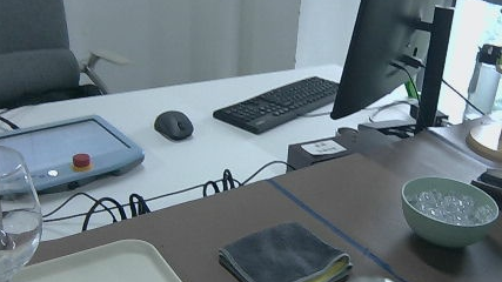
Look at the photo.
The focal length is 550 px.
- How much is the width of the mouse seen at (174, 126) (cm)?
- Approximately 8.4 cm
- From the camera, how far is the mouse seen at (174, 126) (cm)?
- Approximately 120.6 cm
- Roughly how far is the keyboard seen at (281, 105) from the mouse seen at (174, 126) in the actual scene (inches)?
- Approximately 12.4 in
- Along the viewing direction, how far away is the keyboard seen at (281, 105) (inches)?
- Approximately 56.1 in
